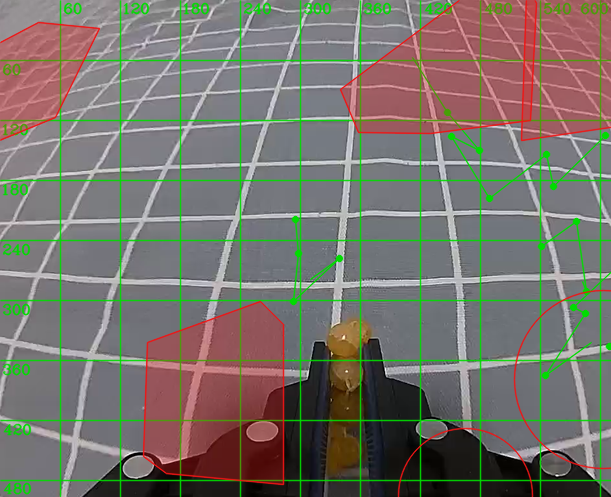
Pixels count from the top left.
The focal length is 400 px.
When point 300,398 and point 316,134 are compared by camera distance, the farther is point 316,134.
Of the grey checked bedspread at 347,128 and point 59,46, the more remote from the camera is point 59,46.
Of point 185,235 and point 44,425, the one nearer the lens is point 44,425.
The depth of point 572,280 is 6.0 inches.
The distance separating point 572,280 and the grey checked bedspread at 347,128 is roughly 5.8 inches.
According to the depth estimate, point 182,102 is 9.9 inches from the camera.
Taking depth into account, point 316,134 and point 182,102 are 4.0 inches apart.
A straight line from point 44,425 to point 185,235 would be 4.3 inches long.
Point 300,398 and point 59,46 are 19.2 inches apart.
